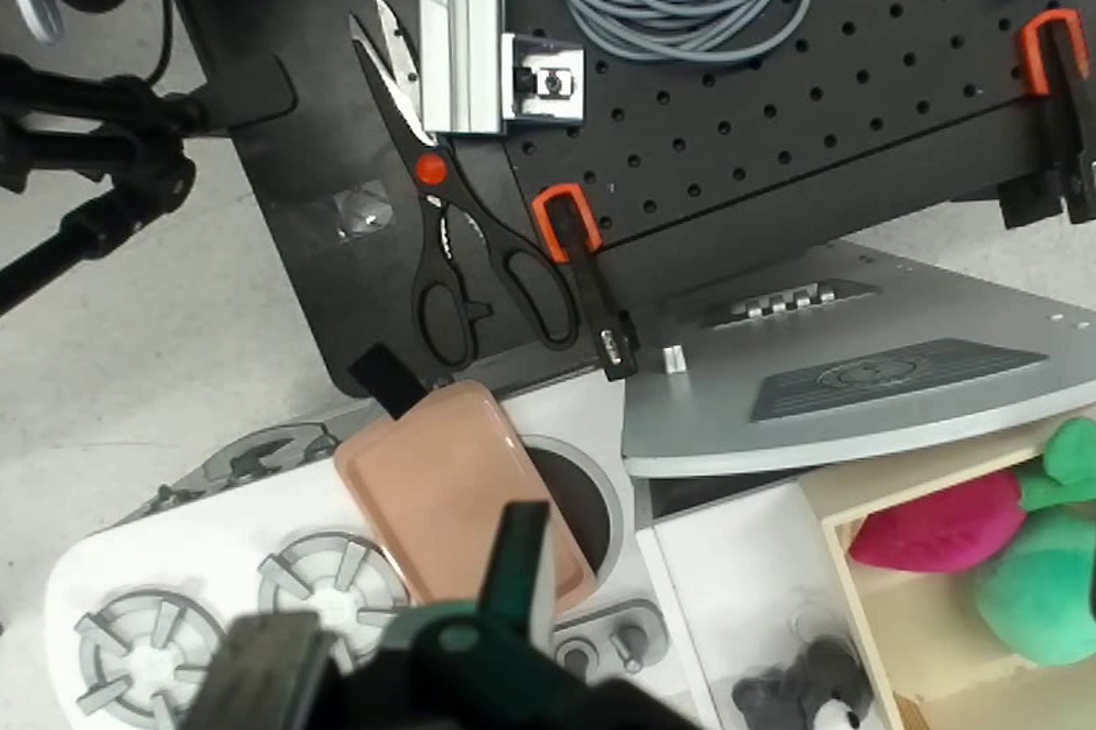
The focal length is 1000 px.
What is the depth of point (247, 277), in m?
1.299
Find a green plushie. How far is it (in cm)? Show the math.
Position in the image: (1035, 579)
Opposite edges: (1032, 517), (1046, 665)
Apparent size = √((1046 - 1032)² + (665 - 517)²) = 149 px
Physical size ≈ 6.3 cm
Distance from the camera = focal length × physical size / apparent size = 1000 × 6.3 / 149 = 42.3 cm
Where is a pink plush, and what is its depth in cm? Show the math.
Position in the image: (938, 535)
Opposite edges: (926, 495), (952, 571)
Apparent size = √((952 - 926)² + (571 - 495)²) = 80 px
Physical size ≈ 3.4 cm
Distance from the camera = focal length × physical size / apparent size = 1000 × 3.4 / 80 = 42.5 cm
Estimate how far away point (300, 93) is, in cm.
54.0
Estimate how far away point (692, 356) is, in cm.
64.8
